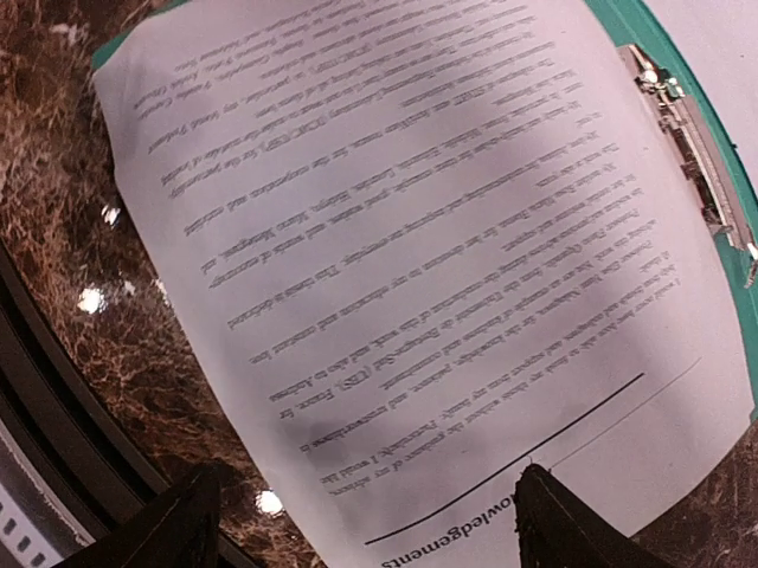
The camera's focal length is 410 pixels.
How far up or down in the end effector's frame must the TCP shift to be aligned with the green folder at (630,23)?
14.3 cm up
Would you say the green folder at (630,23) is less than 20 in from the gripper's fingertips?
yep
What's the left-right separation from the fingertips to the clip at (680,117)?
14.7 cm to the right
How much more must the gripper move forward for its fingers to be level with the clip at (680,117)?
10.0 cm
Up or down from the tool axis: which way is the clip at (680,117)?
up
